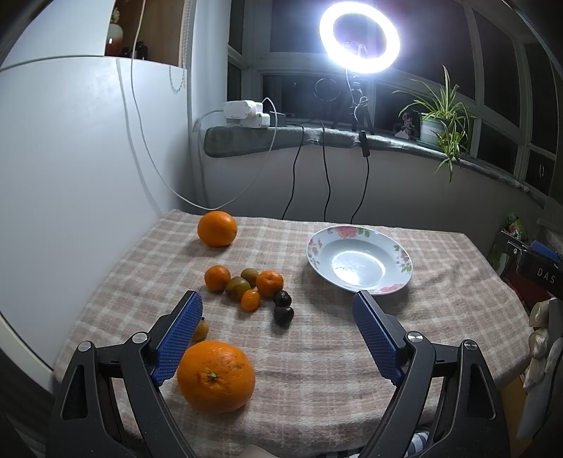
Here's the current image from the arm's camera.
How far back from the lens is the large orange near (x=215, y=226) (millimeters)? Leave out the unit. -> 371
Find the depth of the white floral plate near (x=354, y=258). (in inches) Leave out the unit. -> 14
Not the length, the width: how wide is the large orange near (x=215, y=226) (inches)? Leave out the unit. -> 3
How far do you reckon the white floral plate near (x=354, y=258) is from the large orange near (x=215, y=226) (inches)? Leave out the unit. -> 10
